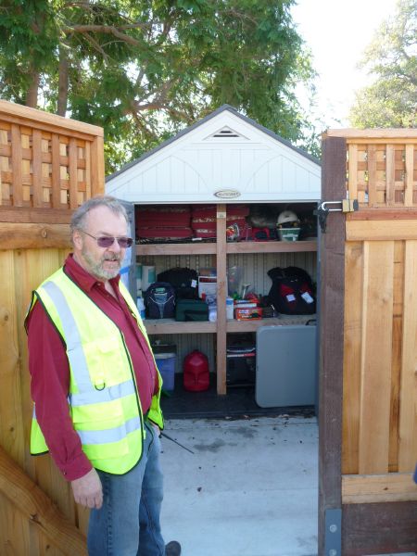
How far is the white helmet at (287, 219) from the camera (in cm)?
632.0
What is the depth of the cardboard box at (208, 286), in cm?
666.8
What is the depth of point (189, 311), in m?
6.234
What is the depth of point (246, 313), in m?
6.207
